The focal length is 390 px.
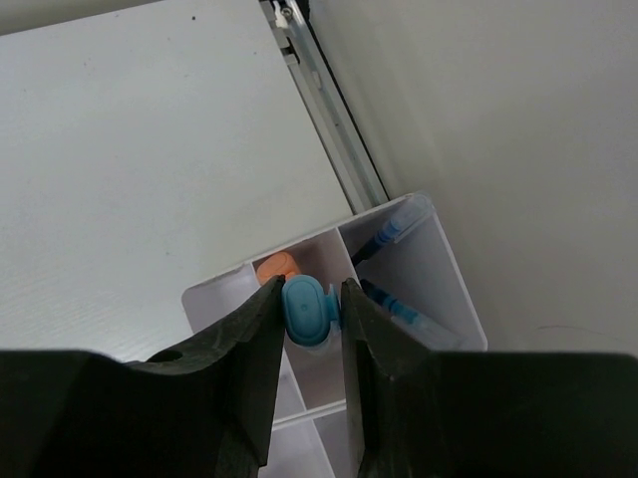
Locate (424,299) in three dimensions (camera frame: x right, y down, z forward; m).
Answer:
(0.058, 0.038, 0.236)

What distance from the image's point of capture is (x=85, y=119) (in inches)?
12.08

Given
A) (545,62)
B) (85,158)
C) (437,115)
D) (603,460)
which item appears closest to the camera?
(603,460)

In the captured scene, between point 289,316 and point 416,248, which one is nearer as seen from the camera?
point 289,316

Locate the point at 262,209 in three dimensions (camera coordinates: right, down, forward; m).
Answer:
(-0.054, -0.022, 0.326)

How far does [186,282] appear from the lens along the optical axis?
305 mm

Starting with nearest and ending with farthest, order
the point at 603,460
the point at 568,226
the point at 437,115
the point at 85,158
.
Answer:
the point at 603,460
the point at 568,226
the point at 437,115
the point at 85,158

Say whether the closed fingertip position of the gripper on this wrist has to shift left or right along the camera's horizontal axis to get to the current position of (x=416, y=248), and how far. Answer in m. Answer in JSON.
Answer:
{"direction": "right", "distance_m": 0.058}

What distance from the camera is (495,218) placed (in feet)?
0.857

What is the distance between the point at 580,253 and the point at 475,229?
0.285 feet

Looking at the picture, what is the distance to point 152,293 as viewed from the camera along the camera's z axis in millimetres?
298

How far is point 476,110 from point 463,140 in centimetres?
2.7

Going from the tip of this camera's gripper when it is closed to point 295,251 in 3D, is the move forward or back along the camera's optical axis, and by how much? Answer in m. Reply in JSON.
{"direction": "forward", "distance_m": 0.086}

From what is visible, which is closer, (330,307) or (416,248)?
(330,307)

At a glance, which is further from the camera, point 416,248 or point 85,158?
point 85,158

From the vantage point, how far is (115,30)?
0.322m

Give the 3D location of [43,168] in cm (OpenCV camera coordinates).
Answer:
(-21.7, -5.1, 29.5)

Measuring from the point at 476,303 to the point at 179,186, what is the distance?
26.1 centimetres

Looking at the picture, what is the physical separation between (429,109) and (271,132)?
0.134m

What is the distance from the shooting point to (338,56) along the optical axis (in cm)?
38.6

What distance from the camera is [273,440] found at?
0.295m

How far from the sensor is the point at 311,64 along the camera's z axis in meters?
0.402

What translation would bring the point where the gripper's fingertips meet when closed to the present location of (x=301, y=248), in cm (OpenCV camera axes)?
(-1.0, -1.2, 8.5)

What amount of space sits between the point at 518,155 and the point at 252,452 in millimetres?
206

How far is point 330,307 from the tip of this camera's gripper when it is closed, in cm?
2.1

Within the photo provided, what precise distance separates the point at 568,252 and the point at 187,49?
0.327m

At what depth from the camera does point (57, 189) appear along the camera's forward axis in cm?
29.5
